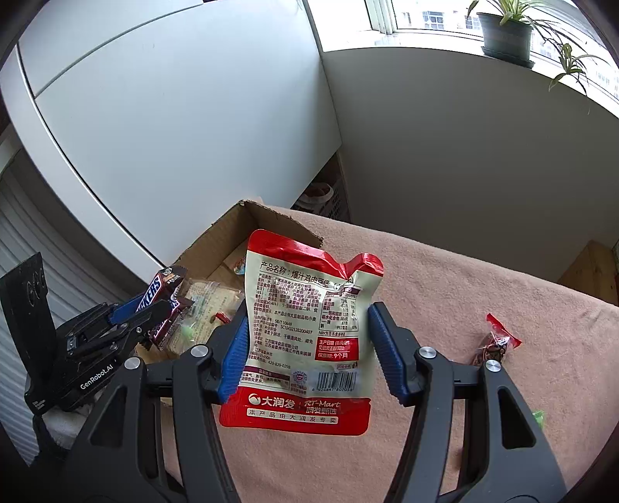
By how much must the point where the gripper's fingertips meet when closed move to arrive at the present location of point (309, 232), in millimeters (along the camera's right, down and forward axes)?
(-3, -49, 134)

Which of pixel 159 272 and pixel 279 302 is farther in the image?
pixel 159 272

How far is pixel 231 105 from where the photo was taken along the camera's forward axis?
0.362 m

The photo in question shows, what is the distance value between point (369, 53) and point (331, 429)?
689 mm

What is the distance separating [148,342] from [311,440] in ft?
0.599

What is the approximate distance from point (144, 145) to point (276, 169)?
1.005 ft

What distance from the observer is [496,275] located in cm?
22.6

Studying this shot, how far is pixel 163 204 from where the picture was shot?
0.313 metres

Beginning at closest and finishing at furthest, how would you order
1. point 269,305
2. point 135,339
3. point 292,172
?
point 269,305 → point 135,339 → point 292,172

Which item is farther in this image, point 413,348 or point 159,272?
point 159,272

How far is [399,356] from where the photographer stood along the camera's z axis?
0.073 metres

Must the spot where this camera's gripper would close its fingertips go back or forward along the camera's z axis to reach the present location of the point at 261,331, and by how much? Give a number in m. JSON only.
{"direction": "back", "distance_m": 0.030}

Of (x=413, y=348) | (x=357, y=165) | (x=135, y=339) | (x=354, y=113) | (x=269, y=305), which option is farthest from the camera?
(x=357, y=165)

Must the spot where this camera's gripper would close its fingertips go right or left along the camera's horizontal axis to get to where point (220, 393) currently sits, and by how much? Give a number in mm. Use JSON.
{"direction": "left", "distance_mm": 30}

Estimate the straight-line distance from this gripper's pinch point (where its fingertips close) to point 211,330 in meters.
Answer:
0.170

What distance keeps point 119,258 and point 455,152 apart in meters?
0.779

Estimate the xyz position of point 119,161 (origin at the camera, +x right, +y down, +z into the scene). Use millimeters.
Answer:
(-261, -112, 230)

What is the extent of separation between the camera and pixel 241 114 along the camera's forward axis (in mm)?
388

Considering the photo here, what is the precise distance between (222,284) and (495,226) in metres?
0.805

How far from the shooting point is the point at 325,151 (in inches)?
26.21

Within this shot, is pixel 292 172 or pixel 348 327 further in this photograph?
pixel 292 172

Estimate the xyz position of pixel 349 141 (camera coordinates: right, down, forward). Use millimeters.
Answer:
(123, -331, 708)

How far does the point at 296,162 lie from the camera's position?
0.571 m

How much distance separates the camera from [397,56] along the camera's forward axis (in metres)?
0.417

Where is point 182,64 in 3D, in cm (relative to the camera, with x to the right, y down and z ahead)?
(-20.1, -28.0, 25.0)

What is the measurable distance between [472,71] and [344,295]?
60.0 centimetres

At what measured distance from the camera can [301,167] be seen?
0.593 meters
